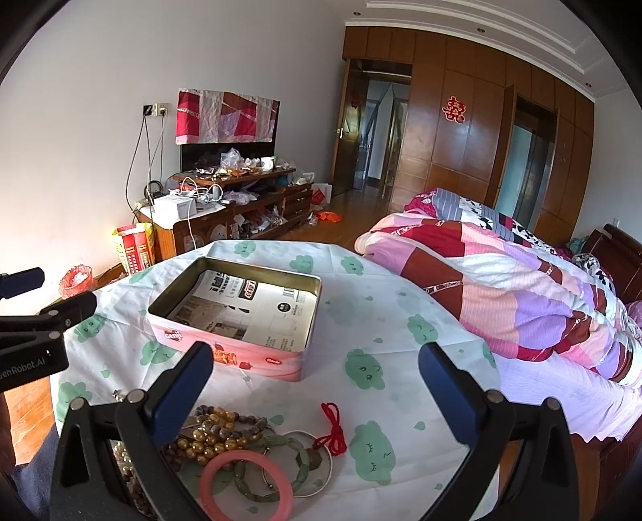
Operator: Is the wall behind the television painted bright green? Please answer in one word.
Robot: No
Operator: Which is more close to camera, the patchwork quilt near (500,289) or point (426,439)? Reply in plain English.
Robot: Looking at the patchwork quilt near (500,289) and point (426,439), what sits nearer the lens is point (426,439).
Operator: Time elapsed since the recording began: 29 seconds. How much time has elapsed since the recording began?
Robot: 29 seconds have elapsed since the recording began.
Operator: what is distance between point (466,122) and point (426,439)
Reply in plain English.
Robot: The distance of point (466,122) from point (426,439) is about 320 centimetres.
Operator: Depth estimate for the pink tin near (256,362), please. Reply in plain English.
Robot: Looking through the camera, the pink tin near (256,362) is about 24 centimetres away.
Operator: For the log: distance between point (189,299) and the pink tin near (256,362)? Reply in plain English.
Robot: The straight-line distance between point (189,299) and the pink tin near (256,362) is 17 centimetres.
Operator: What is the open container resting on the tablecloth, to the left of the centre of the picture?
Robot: It is a pink rectangular tin with printed paper lying inside it.
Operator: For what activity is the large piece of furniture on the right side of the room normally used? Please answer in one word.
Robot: Sleeping
